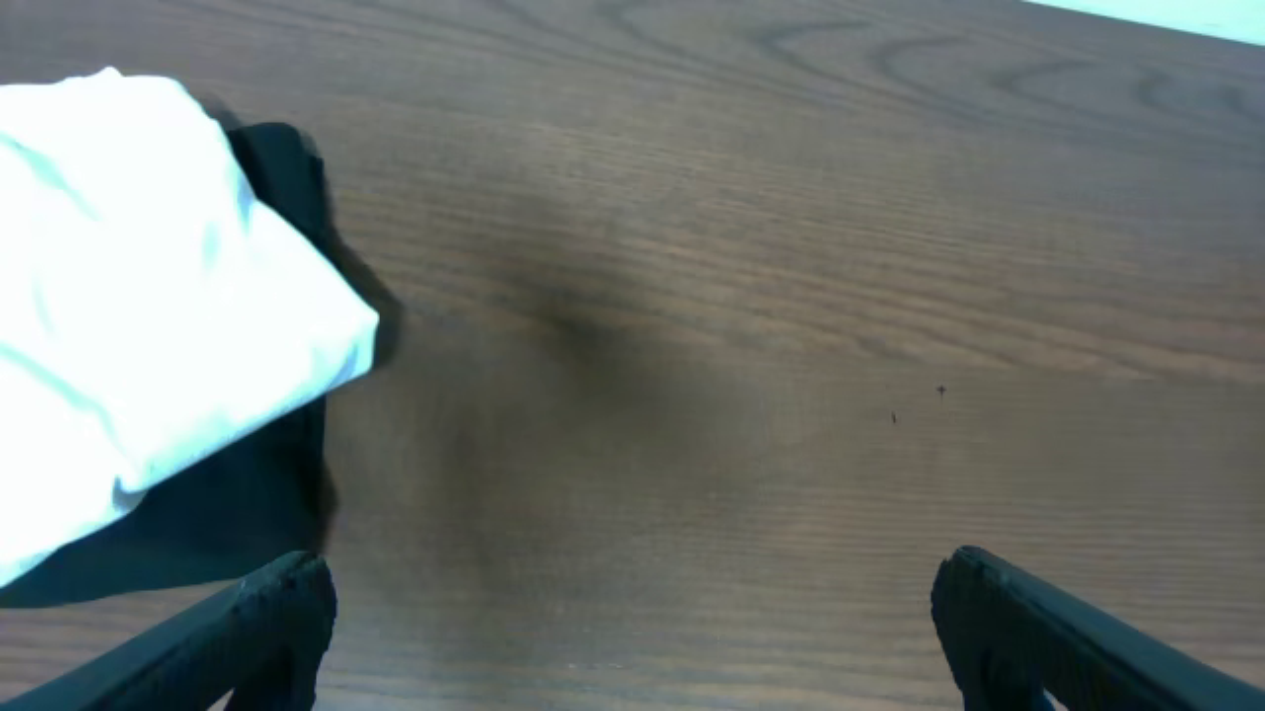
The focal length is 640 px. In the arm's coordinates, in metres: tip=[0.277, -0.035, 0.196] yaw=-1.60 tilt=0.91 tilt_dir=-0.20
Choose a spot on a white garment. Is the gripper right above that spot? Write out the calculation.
White garment: at (137, 297)
Going straight down, the gripper lands at: (535, 631)
Gap right in the image ≈ -0.151 m
Gap up in the image ≈ 0.103 m
Image right, in the arm's axes = (cos(yaw), sin(yaw)) = (cos(-1.60), sin(-1.60)) = (-0.029, -1.000)
Image up, in the arm's axes = (-sin(yaw), cos(yaw)) = (1.000, -0.029)
Move = gap right · image right + gap up · image up = -0.151 · (-0.029, -1.000) + 0.103 · (1.000, -0.029) = (0.107, 0.148) m
Goal = tip + move = (0.277, -0.035) + (0.107, 0.148) = (0.384, 0.113) m
Length of the move = √(0.107² + 0.148²) = 0.183 m
Lined up (within 0.02 m)? 0.183 ≥ 0.02, so no
